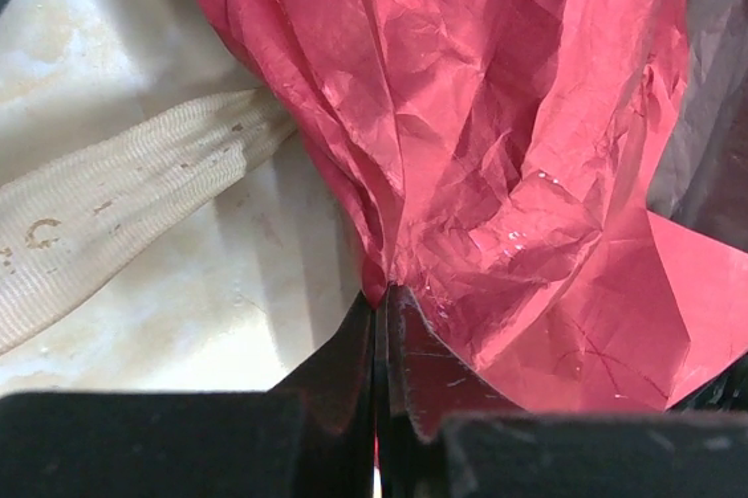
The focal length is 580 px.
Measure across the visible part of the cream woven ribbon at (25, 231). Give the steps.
Physical size: about 2.7 cm
Endpoints: (3, 187), (66, 312)
Apparent size = sqrt((66 - 3)^2 + (312 - 187)^2) = 140 px
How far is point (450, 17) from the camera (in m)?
0.149
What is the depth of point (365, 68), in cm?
13.0
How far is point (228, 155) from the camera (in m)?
0.126
